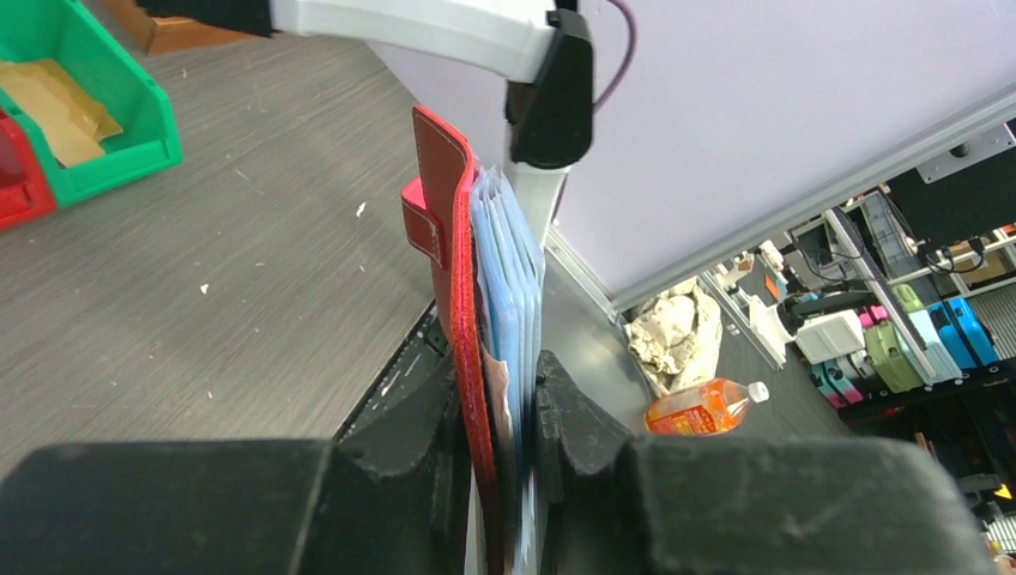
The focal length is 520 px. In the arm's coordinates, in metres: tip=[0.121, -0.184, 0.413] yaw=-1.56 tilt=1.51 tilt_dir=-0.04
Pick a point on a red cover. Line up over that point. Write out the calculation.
Red cover: at (449, 167)
Spot straight below the gripper: (160, 541)
Offset right in the image ≈ -0.034 m (measured in the arm's xy plane; from this camera angle, the point appears right of the landing spot)
Offset up in the image ≈ 0.038 m
Image right, in the arm's axes = (cos(yaw), sin(yaw)) = (cos(-1.56), sin(-1.56)) = (0.011, -1.000)
Image up, in the arm's axes = (-sin(yaw), cos(yaw)) = (1.000, 0.011)
Move = offset right × image right + offset up × image up = -0.034 × (0.011, -1.000) + 0.038 × (1.000, 0.011) = (0.038, 0.034) m
New position = tip + move = (0.121, -0.184) + (0.038, 0.034) = (0.159, -0.150) m
Distance to move = √(0.038² + 0.034²) = 0.051 m
Already lined up (within 0.02 m)? 0.051 ≥ 0.02, so no
